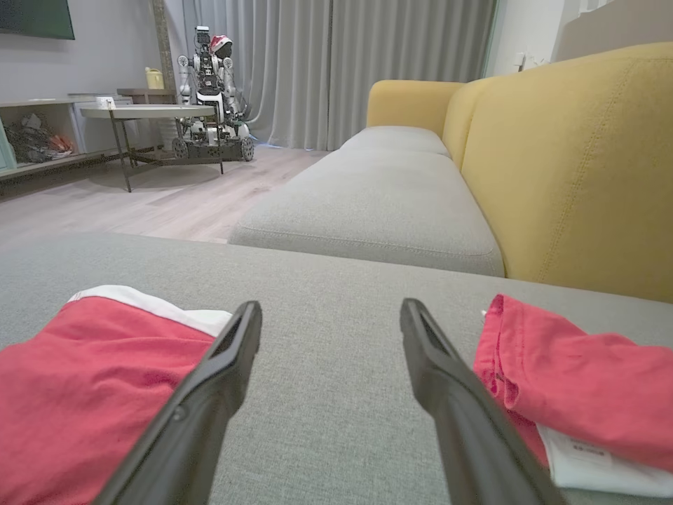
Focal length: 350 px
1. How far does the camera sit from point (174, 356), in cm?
24.1
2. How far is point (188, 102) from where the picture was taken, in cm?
288.1
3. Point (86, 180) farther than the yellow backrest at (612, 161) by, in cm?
182.7
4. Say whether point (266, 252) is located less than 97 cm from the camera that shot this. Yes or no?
Yes.
